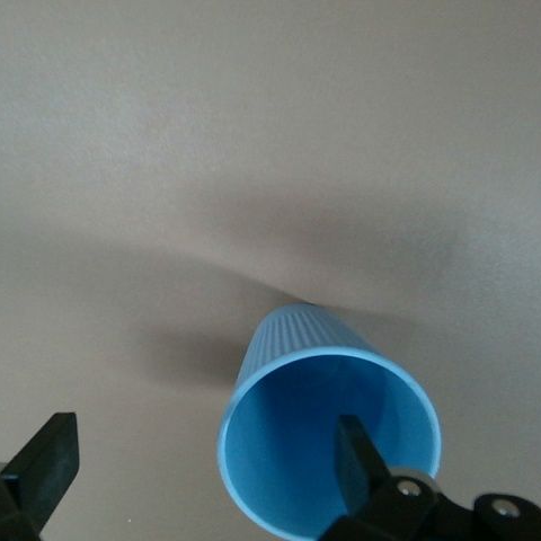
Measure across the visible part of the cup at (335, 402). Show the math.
Real size ≈ 7.1 cm
Endpoints: (218, 466), (401, 367)
Size in the image = √((401 − 218)² + (466 − 367)²) = 208 px
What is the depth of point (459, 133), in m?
0.233
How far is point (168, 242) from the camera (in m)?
0.251
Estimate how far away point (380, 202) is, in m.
0.242
